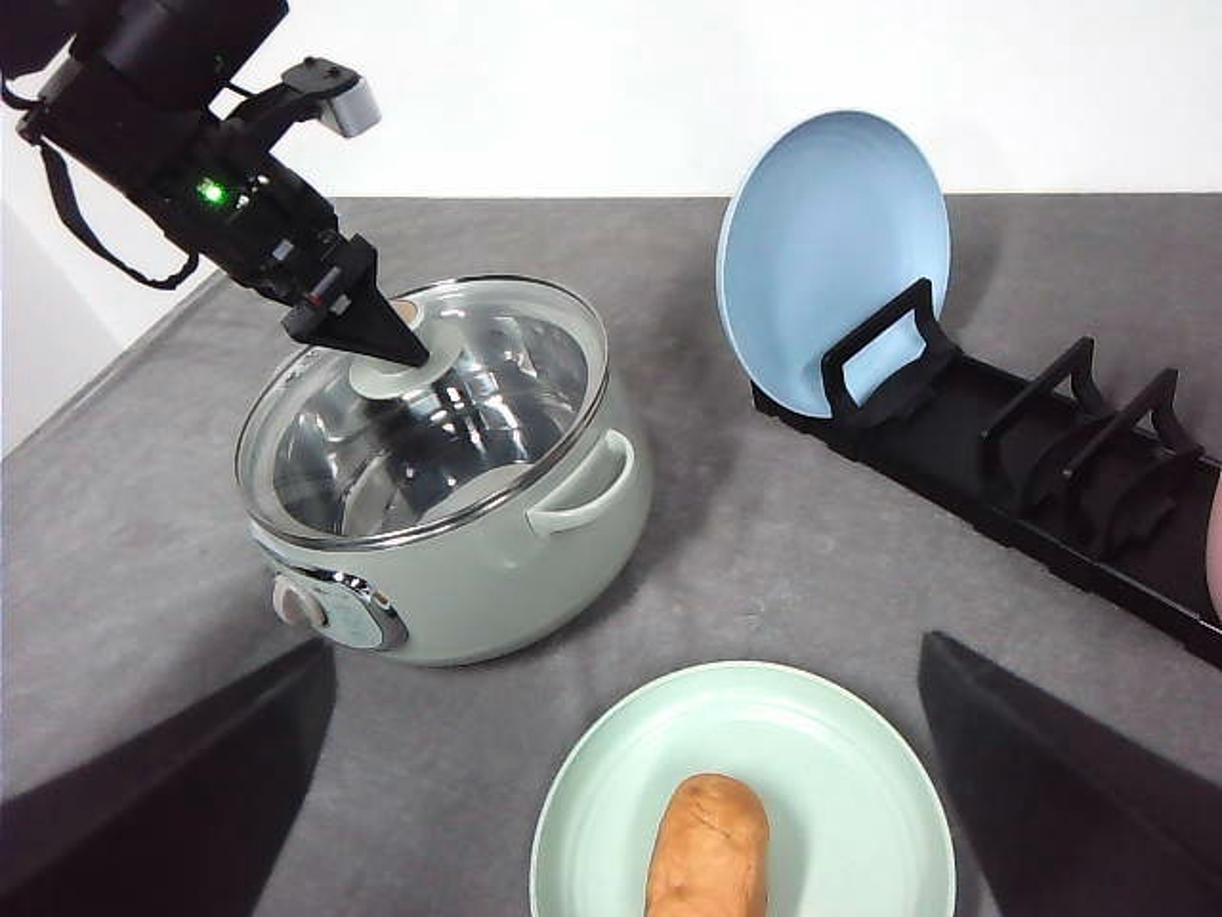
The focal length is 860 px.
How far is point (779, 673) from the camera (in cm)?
46.7
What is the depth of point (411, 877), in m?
0.462
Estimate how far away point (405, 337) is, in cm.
50.3
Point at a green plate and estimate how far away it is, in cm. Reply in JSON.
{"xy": [802, 734], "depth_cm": 45.9}
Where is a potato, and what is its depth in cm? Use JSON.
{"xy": [707, 845], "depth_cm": 38.6}
